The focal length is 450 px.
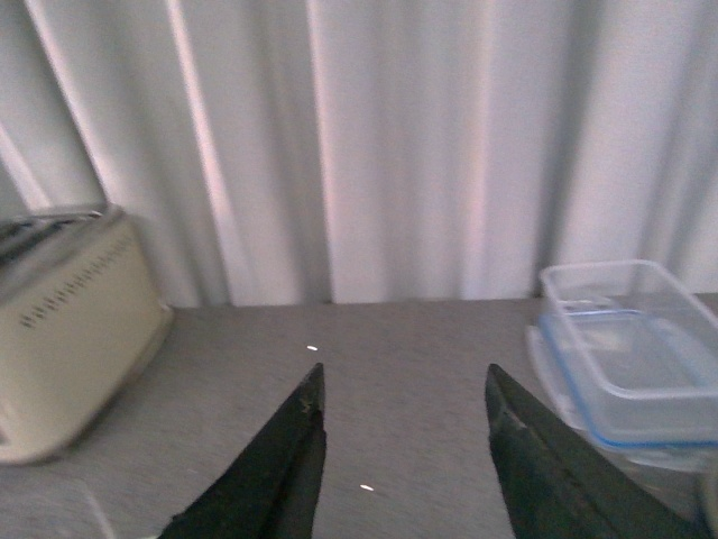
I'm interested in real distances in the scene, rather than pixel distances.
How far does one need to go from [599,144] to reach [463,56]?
176mm

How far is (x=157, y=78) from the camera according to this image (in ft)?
1.614

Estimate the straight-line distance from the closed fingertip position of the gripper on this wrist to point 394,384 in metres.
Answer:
0.399

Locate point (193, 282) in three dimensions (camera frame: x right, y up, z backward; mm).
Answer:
(-236, -11, -633)

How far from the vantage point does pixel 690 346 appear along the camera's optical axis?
0.437 m

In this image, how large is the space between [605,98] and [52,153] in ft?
2.083

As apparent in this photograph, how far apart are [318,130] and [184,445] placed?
361 mm

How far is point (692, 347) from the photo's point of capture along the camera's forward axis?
434mm

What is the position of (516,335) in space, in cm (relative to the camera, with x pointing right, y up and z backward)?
(18.9, -7.3, -53.5)

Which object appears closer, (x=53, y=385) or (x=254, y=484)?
(x=254, y=484)

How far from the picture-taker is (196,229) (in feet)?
1.936

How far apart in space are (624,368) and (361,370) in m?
0.277

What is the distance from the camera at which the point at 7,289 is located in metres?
0.384

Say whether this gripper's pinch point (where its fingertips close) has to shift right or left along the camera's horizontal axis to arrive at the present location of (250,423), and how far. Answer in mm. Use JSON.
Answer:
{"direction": "left", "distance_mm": 119}

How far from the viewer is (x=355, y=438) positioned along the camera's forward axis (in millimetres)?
428

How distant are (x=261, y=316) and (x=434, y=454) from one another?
1.073 feet

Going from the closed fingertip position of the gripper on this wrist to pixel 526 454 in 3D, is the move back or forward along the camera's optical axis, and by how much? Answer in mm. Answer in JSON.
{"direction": "back", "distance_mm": 27}

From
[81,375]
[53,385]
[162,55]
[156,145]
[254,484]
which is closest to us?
[254,484]

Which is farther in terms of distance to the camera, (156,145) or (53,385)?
(156,145)

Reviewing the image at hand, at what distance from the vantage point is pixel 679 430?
0.360 metres

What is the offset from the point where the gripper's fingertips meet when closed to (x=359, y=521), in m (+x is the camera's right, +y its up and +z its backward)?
(-0.008, -0.175, -0.254)

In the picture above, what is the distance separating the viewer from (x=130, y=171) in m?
0.534

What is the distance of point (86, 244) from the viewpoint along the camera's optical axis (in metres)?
0.471

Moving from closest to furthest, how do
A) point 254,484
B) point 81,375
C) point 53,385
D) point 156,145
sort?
point 254,484 → point 53,385 → point 81,375 → point 156,145

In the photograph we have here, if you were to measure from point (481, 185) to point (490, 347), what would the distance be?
18.7cm

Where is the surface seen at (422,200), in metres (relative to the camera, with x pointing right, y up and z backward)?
(0.079, 0.093, -0.559)

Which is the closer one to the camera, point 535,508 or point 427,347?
point 535,508
